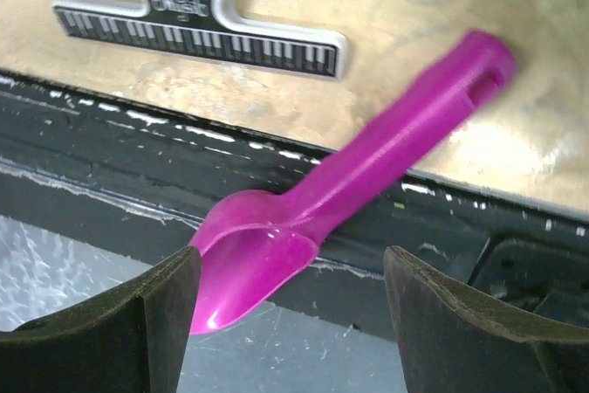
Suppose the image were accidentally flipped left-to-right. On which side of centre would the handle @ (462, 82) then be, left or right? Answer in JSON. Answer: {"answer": "left"}
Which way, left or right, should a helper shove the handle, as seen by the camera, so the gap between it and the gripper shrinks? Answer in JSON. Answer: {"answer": "left"}
